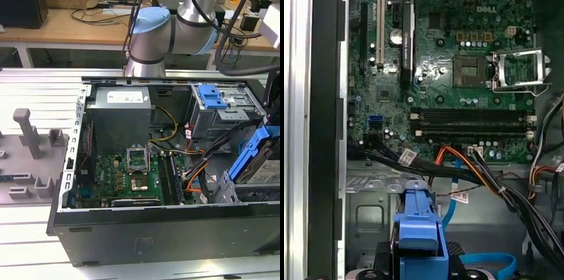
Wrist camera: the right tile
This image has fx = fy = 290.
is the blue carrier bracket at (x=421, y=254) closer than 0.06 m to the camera No
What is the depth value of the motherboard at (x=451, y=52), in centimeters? 38.6 cm, roughly.
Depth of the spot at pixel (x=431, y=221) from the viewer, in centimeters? 14.5 cm.
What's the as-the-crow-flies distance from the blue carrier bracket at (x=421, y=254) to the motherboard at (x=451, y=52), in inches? It's about 12.0 in.
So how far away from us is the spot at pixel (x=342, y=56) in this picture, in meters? Roughly 0.219 m.
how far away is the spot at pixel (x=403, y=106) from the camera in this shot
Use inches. Estimated at 14.7 in.
